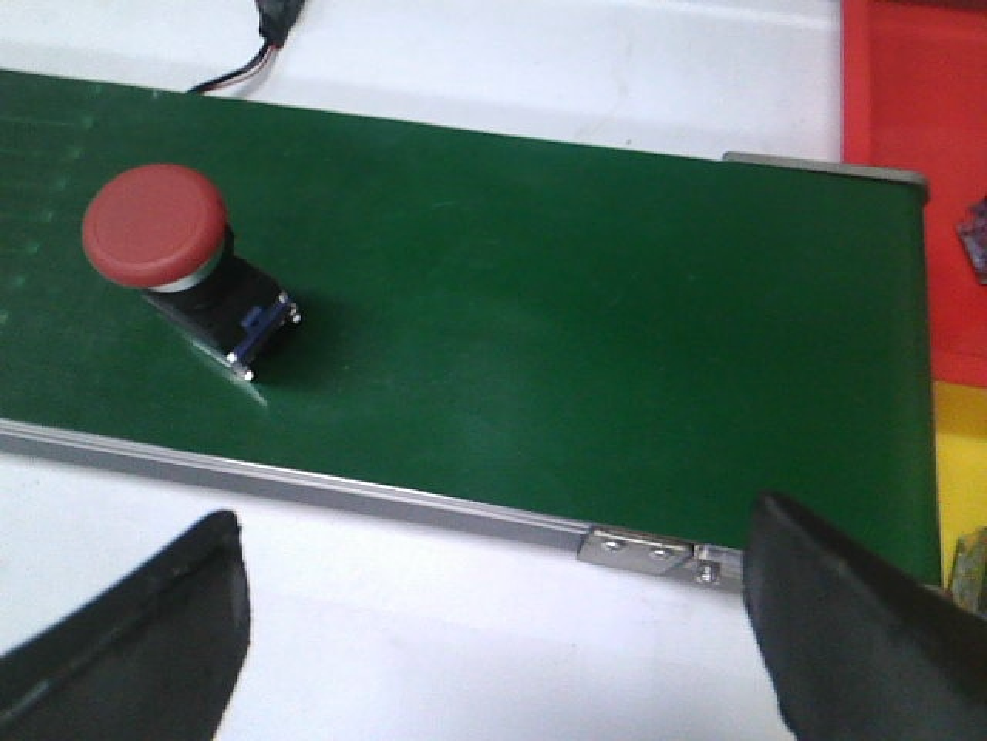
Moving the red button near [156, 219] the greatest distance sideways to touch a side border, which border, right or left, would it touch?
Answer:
Right
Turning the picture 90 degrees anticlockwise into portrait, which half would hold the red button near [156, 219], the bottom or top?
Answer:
Bottom
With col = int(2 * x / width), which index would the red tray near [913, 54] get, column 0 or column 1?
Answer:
Column 1
